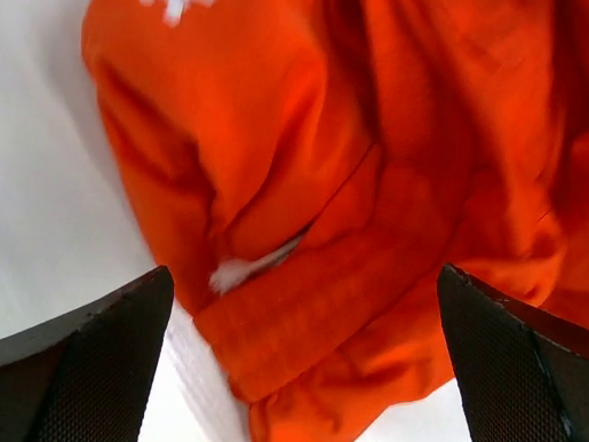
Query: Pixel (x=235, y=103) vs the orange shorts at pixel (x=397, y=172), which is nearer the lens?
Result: Looks like pixel (x=235, y=103).
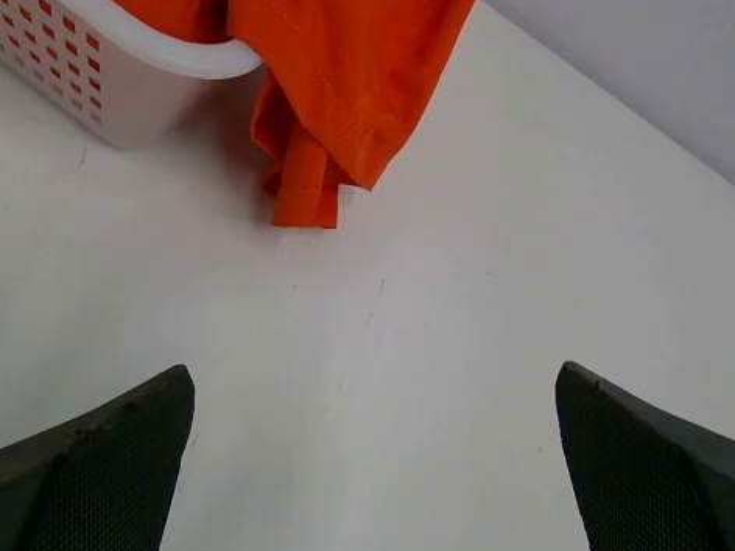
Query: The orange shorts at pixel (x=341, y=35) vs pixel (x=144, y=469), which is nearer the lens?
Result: Looks like pixel (x=144, y=469).
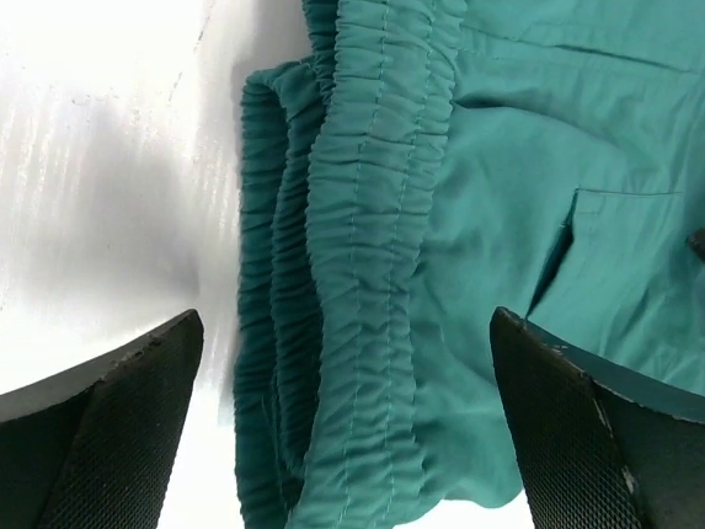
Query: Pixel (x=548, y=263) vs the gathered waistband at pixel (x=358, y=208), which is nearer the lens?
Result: Looks like the gathered waistband at pixel (x=358, y=208).
